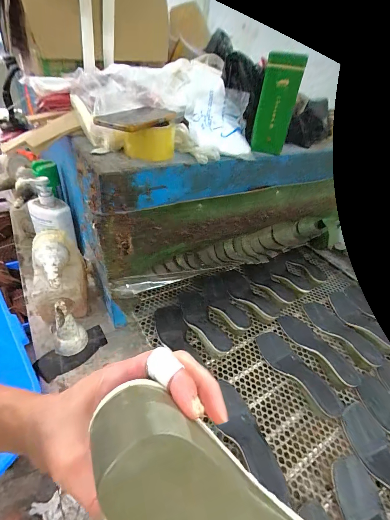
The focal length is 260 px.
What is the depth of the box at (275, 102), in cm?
54.2
